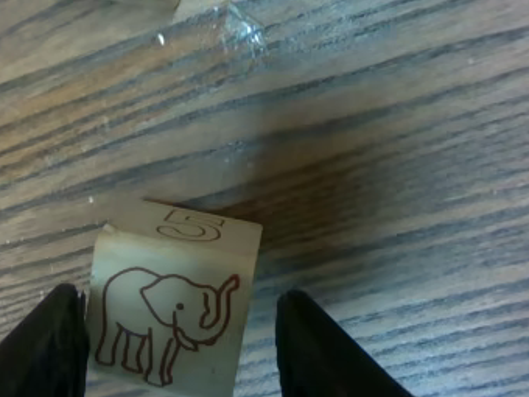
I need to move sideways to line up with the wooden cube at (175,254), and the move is 0.3cm to the left.
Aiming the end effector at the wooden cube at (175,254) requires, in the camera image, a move up.
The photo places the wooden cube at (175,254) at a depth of 8.8cm.
